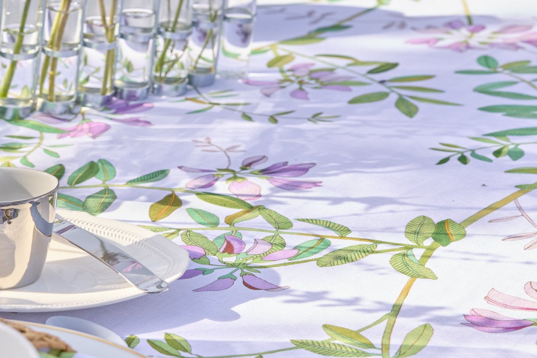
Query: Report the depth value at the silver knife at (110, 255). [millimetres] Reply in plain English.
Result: About 952mm.
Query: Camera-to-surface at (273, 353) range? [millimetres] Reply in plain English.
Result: Looks like 889mm.
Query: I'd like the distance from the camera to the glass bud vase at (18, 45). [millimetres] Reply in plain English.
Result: It's about 1275mm away.
